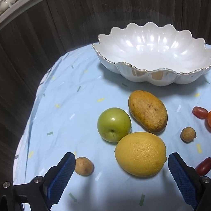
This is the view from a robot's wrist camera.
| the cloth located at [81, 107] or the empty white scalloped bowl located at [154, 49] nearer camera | the cloth |
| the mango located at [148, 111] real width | 47 millimeters |
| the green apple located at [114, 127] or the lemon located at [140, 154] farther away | the green apple |
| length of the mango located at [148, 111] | 72 millimeters |
